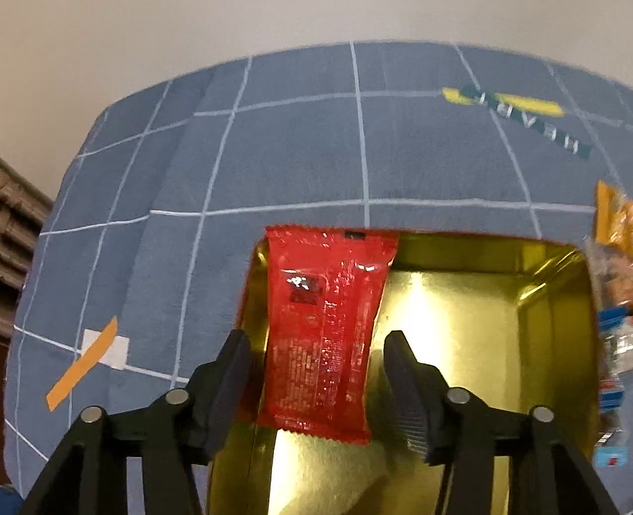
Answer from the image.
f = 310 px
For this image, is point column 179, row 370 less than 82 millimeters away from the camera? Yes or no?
no
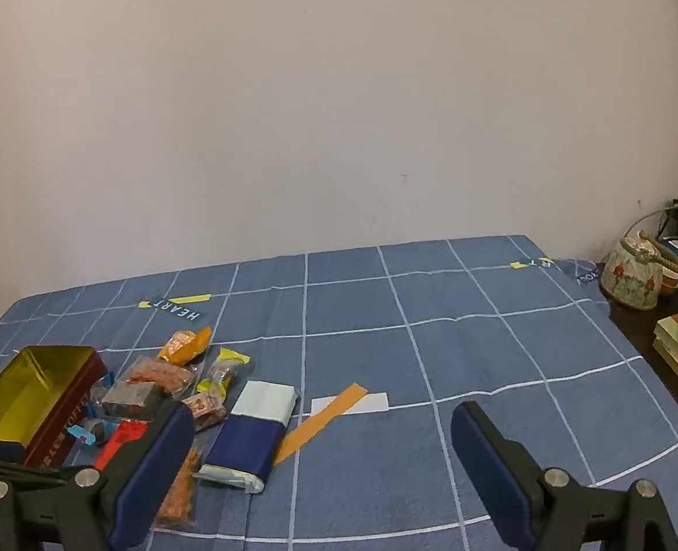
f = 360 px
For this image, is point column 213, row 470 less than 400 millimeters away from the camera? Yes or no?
yes
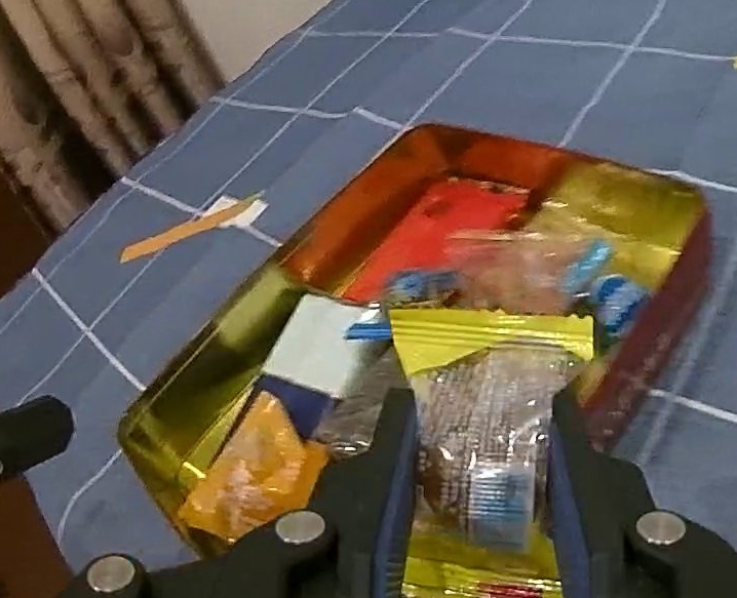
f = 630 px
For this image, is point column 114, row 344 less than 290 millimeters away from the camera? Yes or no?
no
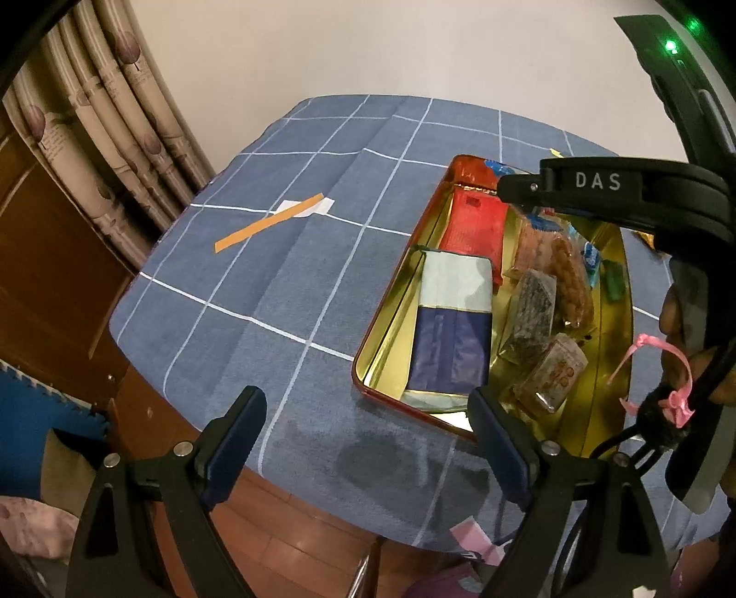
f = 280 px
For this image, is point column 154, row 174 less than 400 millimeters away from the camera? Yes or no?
no
